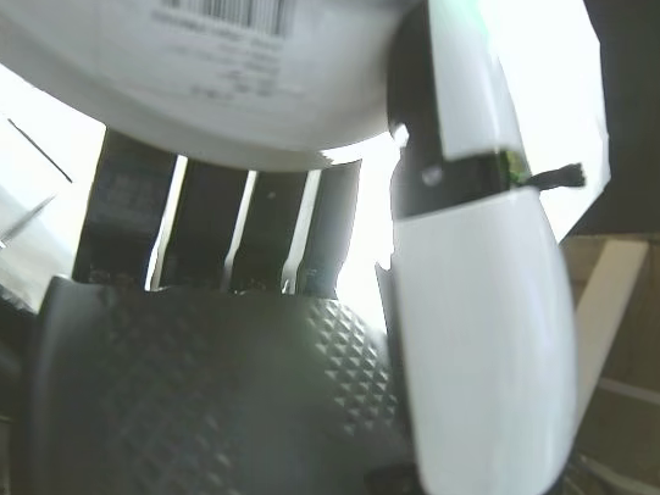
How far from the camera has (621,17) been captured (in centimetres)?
68.4

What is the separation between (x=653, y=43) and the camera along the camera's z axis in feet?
2.298

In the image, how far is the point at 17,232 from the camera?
0.299m

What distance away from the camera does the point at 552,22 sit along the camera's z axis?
56.5 centimetres

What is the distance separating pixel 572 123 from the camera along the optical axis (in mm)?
614
